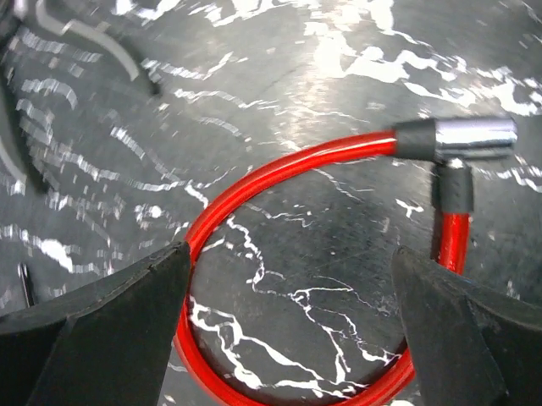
depth check: the surface at [471, 164] beyond the surface at [93, 308]?
Answer:
Yes.
What's the spatial distance between the surface at [93, 308] and the surface at [471, 164], in mm?
Answer:
About 201 mm.
Kindly provide the distance between the surface at [479, 21] and the surface at [231, 81]. Use mm.
Answer:
Estimated: 144 mm.
From the viewpoint of this shot, is the surface at [489, 21] under 310 mm away?
Answer:
Yes.
Checking: how far is the surface at [362, 105] from my camera right now, in mm?
Answer:
212 mm, roughly.
In three-dimensional space, how far apart are the surface at [255, 258] and the surface at [362, 105], in mm?
Answer:
roughly 116 mm
From this vantage point, how far off is the surface at [231, 81], in mm?
Answer:
That's 226 mm.
how far away is the surface at [255, 258] from the camera in this shot
Use mm.
Answer:
Close to 240 mm.
